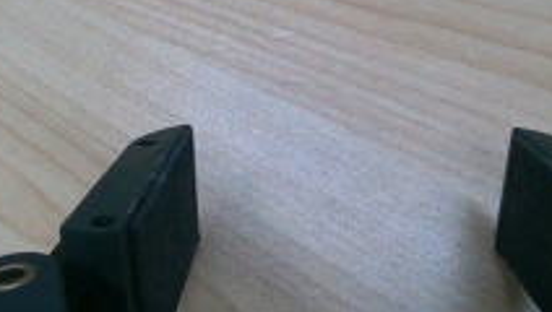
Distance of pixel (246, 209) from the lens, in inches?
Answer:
Estimated at 4.4 inches.
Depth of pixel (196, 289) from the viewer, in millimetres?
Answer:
Somewhere near 105 millimetres.
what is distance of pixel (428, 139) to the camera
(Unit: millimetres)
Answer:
Pixel (428, 139) sits about 118 millimetres away.
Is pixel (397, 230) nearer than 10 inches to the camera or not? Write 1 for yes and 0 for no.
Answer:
1
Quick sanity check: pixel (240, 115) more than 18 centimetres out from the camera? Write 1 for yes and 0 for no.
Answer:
0
